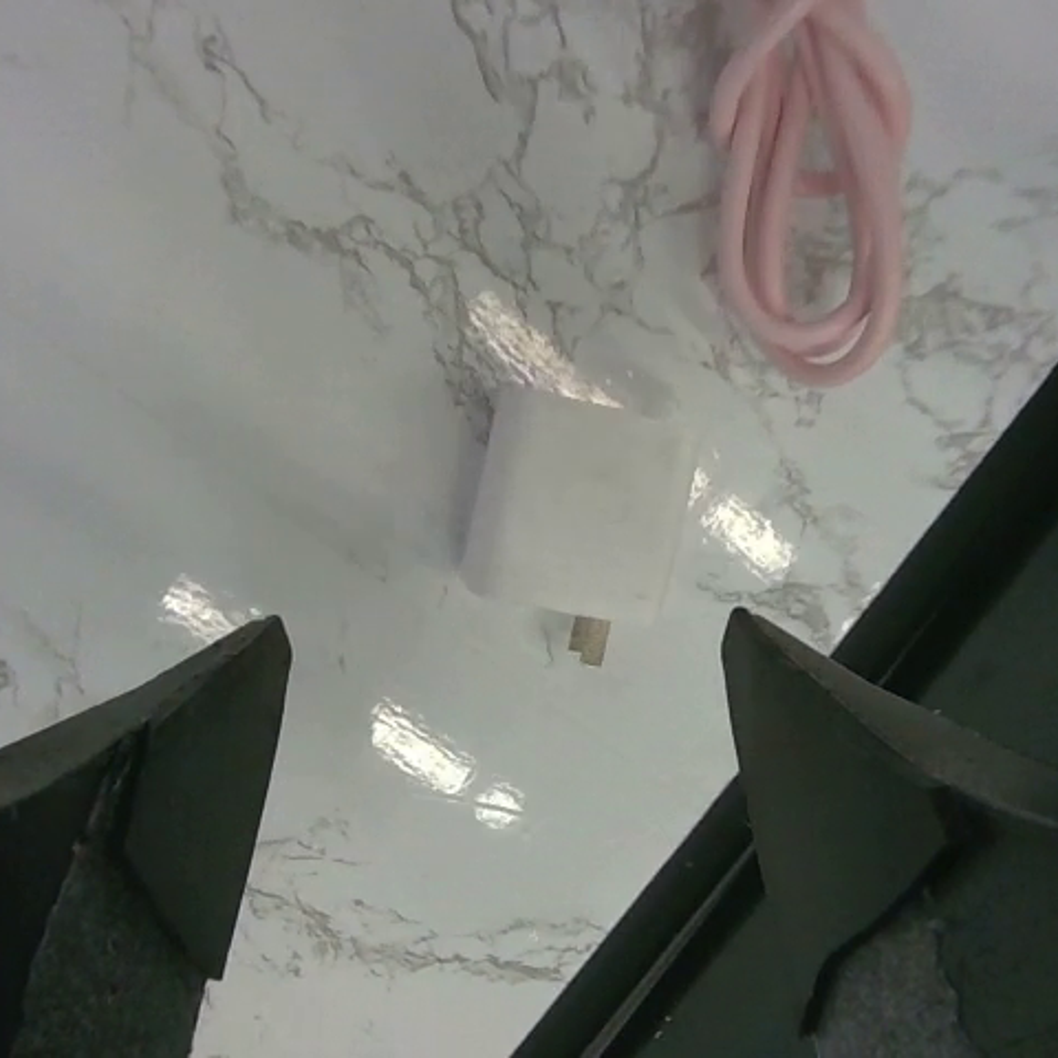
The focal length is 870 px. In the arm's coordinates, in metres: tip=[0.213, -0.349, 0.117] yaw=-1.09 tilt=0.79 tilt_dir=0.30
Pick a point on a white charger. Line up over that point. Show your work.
White charger: at (585, 483)
Spot straight below the gripper: (444, 560)
Offset right in the picture: about 0.033 m
Offset up in the picture: about 0.023 m
Picture right, in the arm's axes = (cos(yaw), sin(yaw)) = (cos(-1.09), sin(-1.09)) = (0.462, -0.887)
Picture up, in the arm's axes = (-sin(yaw), cos(yaw)) = (0.887, 0.462)
Move = offset right * picture right + offset up * picture up = 0.033 * (0.462, -0.887) + 0.023 * (0.887, 0.462) = (0.036, -0.019) m
Target = tip + move = (0.213, -0.349) + (0.036, -0.019) = (0.249, -0.368) m
Length of the move = sqrt(0.036^2 + (-0.019)^2) = 0.041 m
Lined up before the move (within 0.02 m)? 0.041 >= 0.02, so no
